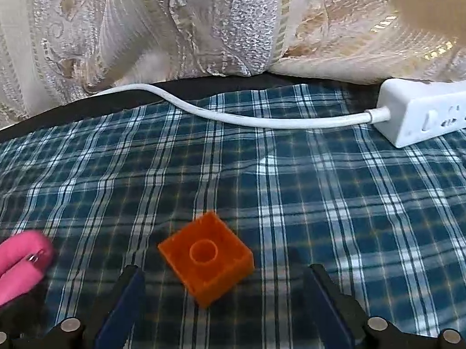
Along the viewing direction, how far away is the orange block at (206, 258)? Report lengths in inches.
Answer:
4.7 in.
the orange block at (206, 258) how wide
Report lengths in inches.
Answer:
1.3 in.
